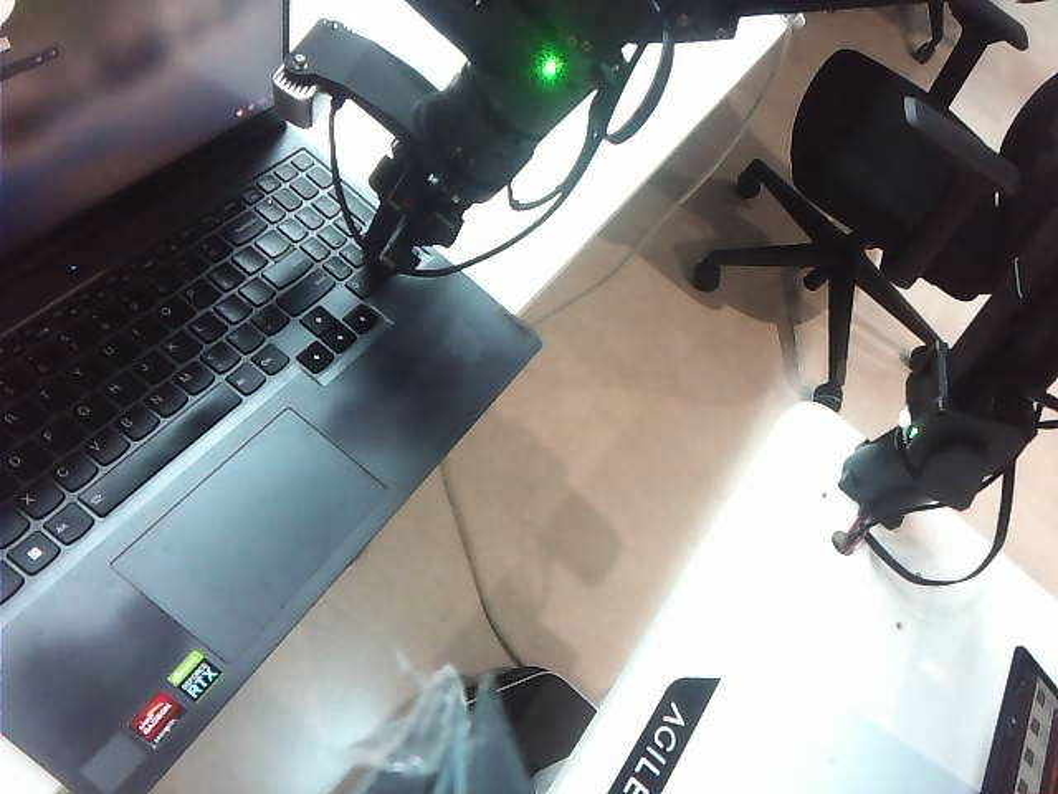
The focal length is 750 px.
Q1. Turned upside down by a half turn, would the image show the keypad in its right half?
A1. Yes

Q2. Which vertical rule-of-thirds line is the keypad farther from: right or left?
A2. Right

